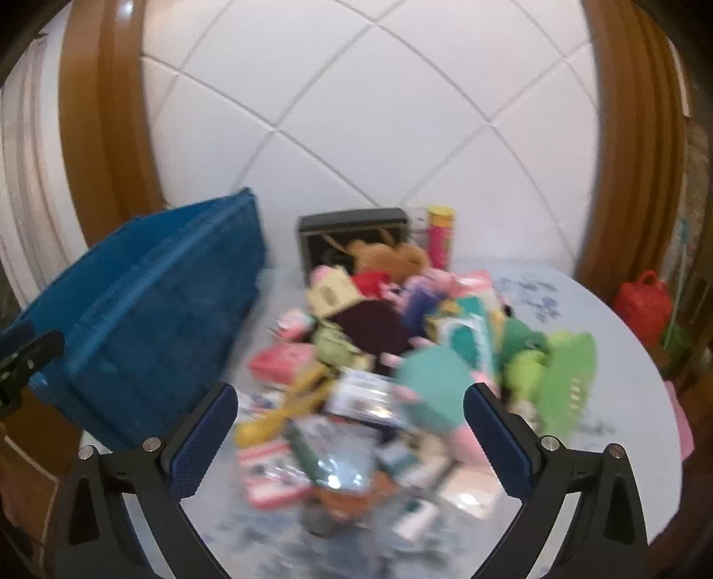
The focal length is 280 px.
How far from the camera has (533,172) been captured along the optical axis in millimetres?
626

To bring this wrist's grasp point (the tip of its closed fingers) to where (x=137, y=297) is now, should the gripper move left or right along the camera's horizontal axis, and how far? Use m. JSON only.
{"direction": "left", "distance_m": 0.249}

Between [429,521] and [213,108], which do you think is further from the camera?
[213,108]

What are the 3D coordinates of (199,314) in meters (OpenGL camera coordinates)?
(-0.230, -0.014, -0.375)

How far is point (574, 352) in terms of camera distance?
28.7 centimetres

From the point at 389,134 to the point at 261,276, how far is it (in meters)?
0.570

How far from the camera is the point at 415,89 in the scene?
540mm

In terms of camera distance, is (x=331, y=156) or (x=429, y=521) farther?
(x=331, y=156)

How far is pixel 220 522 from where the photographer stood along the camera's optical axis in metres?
0.276

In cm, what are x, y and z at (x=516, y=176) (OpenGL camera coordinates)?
(49.4, 38.4, -64.6)

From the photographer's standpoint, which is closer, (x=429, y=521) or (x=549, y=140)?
(x=429, y=521)

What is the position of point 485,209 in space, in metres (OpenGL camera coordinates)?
(0.405, 0.288, -0.723)

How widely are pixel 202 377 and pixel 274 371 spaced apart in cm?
12.0

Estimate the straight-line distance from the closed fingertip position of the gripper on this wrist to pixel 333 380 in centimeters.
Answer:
31.4

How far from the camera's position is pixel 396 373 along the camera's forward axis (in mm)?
296

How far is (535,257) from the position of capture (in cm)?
79.3

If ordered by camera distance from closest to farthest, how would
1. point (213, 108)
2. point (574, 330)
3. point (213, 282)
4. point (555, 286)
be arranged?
point (213, 282)
point (574, 330)
point (213, 108)
point (555, 286)

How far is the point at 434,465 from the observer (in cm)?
30.7

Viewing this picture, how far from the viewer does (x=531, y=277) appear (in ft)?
2.362

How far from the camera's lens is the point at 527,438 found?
6.7 cm

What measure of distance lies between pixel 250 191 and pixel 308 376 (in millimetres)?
433

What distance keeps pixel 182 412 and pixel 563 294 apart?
0.942m

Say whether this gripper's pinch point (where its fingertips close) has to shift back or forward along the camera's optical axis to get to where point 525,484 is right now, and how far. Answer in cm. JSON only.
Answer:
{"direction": "back", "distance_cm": 7.4}

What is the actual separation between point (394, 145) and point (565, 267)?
759mm

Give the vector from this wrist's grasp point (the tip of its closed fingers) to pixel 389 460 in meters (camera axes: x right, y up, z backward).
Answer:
(0.045, -0.149, -0.160)

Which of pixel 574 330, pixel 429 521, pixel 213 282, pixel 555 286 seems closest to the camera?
pixel 429 521

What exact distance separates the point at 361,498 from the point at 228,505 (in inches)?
8.38
